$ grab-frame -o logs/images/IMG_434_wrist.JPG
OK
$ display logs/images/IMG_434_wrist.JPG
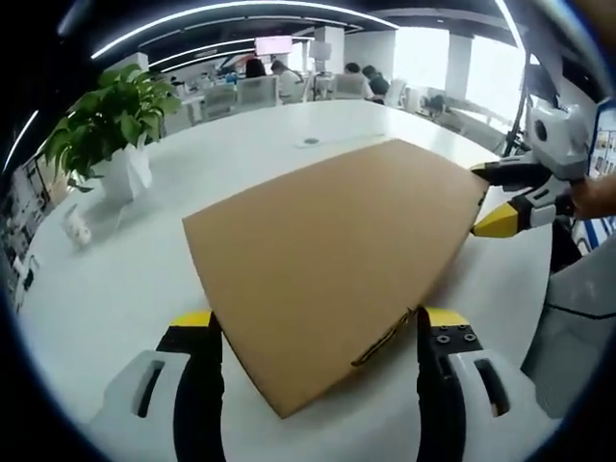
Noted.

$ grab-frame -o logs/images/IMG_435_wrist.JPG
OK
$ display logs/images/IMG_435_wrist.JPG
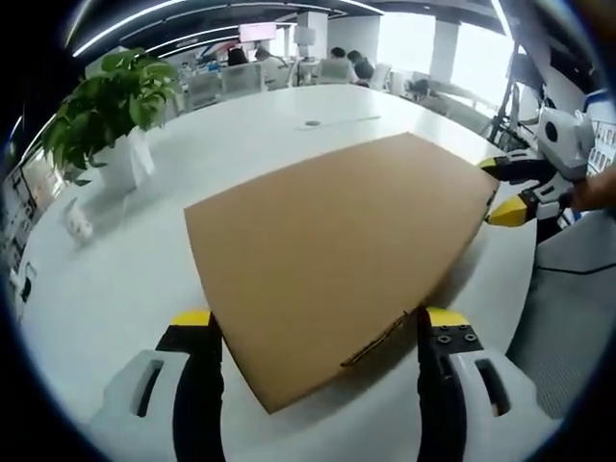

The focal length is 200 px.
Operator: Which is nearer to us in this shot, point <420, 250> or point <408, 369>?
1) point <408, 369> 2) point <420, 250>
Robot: 2) point <420, 250>
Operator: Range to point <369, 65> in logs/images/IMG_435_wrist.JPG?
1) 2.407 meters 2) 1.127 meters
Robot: 1) 2.407 meters
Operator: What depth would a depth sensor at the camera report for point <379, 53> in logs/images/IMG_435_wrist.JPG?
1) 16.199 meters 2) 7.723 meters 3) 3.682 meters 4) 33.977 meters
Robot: 3) 3.682 meters
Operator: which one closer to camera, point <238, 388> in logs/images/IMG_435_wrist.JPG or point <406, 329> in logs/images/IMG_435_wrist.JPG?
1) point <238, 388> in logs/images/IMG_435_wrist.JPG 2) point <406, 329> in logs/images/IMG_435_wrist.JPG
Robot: 1) point <238, 388> in logs/images/IMG_435_wrist.JPG
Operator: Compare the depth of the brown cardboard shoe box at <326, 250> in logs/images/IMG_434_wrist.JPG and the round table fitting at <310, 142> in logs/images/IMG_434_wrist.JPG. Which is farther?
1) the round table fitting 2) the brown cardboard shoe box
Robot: 1) the round table fitting
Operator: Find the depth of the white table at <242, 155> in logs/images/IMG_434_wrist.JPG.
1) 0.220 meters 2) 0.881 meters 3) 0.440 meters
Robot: 3) 0.440 meters
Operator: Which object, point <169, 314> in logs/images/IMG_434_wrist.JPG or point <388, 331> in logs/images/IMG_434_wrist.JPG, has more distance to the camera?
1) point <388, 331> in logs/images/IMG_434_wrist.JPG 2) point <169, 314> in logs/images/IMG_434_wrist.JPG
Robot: 2) point <169, 314> in logs/images/IMG_434_wrist.JPG
